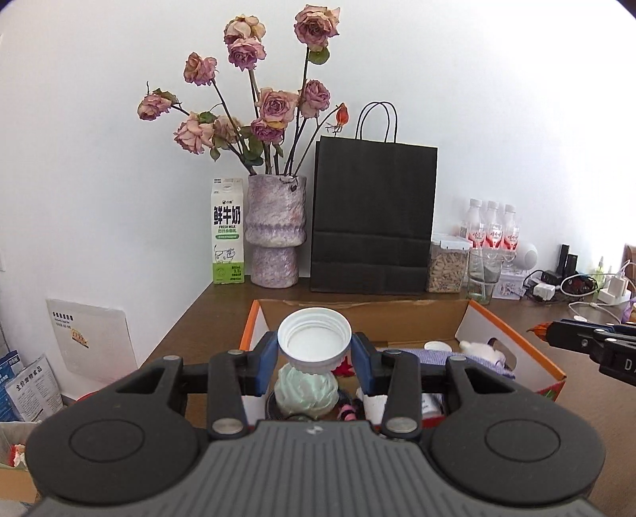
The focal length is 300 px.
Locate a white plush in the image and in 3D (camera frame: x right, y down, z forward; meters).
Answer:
(483, 352), at (0.204, 0.105, 0.308)

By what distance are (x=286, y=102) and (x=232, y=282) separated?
401 millimetres

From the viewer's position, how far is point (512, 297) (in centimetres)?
61.8

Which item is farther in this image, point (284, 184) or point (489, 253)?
point (489, 253)

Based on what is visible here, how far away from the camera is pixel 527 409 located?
5.4cm

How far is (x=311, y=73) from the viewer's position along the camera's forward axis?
61.3 centimetres

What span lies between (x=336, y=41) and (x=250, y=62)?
330 mm

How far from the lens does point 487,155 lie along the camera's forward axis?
66.1cm

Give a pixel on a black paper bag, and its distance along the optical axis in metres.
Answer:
(372, 215), 0.603 metres

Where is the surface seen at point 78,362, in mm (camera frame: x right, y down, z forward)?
(-927, 376, 843)

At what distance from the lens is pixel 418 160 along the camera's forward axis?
0.566 metres

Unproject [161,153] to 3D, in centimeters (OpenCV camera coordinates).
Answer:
(-40.1, -29.4, 66.2)

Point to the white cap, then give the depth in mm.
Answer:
(314, 343), 153 mm

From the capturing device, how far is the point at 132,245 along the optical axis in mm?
727

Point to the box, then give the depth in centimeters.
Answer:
(513, 338), 31.1 centimeters

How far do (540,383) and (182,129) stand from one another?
63.7 centimetres

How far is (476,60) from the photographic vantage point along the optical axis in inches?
22.97

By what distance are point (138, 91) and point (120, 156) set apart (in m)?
0.192

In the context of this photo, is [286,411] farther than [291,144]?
No

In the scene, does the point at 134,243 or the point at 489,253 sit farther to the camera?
the point at 134,243

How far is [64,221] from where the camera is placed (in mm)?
703
